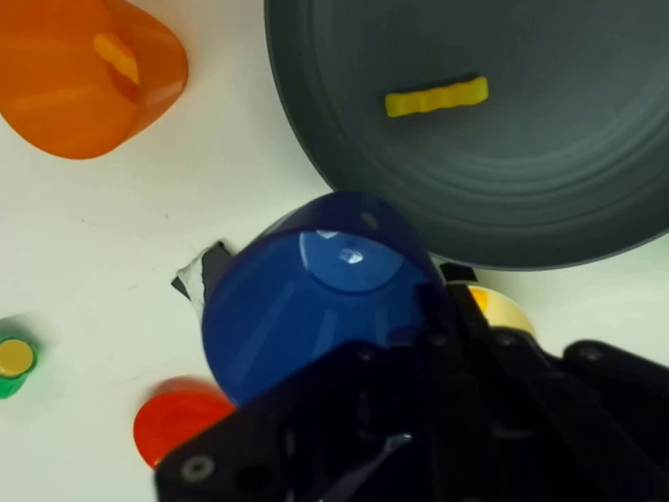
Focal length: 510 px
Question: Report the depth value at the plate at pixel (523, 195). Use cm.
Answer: 28.6

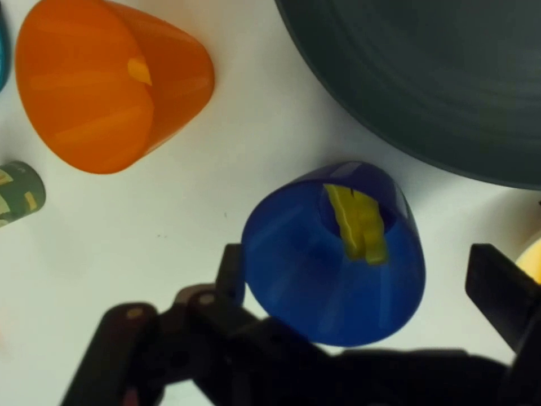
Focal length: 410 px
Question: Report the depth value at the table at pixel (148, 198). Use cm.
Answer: 29.6

